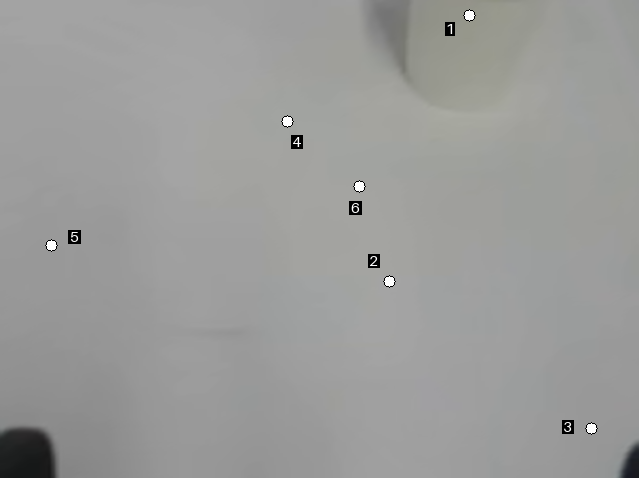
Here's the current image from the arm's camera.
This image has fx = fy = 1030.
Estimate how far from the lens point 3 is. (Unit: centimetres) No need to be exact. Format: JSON {"value_cm": 38}
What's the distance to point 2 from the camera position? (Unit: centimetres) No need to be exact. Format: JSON {"value_cm": 42}
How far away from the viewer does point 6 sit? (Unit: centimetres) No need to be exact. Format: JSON {"value_cm": 45}
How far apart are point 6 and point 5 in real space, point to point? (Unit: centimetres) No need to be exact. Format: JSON {"value_cm": 13}
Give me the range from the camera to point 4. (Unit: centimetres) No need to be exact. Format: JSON {"value_cm": 47}
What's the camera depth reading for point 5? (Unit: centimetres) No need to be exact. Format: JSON {"value_cm": 42}
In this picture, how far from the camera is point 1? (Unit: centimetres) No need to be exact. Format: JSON {"value_cm": 44}
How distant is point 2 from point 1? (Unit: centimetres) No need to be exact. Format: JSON {"value_cm": 12}
